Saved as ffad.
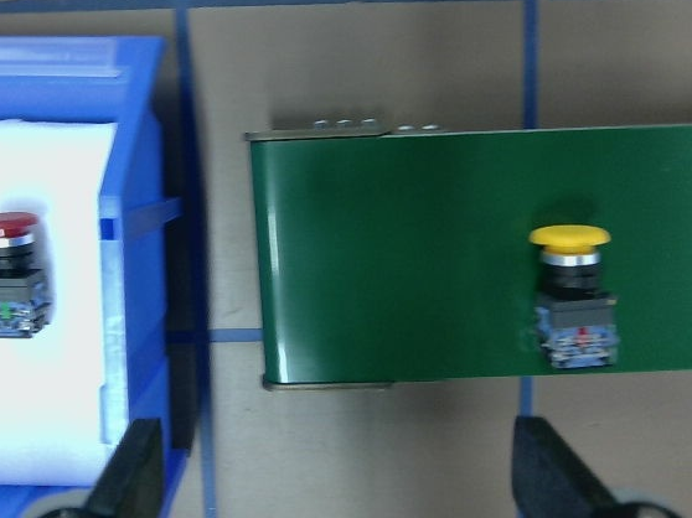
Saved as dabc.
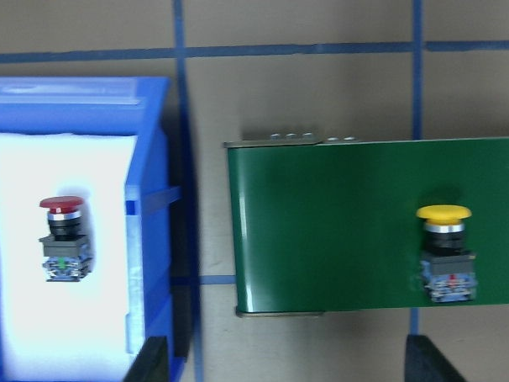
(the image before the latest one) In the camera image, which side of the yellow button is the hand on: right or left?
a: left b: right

a

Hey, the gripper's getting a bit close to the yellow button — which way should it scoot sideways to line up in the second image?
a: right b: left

a

